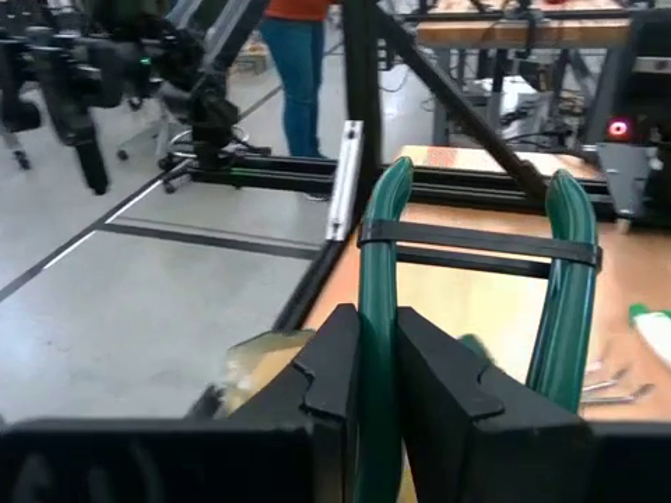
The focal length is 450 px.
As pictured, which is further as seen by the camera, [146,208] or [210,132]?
[146,208]

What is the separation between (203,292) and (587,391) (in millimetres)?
1614

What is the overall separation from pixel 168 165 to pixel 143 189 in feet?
1.215

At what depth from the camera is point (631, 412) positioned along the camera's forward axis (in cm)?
32.7

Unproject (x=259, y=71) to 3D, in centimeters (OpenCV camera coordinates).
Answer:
(-69.4, -163.9, 413.3)

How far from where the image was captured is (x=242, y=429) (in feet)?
0.114

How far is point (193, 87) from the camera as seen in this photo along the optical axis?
60.2 centimetres

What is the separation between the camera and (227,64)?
2.128ft

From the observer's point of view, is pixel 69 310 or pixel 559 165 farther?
pixel 69 310

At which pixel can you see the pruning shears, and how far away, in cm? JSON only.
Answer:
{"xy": [562, 266], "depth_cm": 11.3}

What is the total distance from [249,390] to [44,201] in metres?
2.886

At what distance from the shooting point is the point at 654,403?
13.06 inches

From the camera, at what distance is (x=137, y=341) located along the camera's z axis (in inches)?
62.97

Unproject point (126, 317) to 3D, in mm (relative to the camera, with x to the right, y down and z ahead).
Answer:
(-788, 250, 1709)

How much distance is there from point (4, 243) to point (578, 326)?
270.4 cm

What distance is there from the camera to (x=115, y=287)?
1869 mm

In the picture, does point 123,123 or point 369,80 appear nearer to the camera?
point 369,80

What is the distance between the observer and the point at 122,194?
2.552 meters
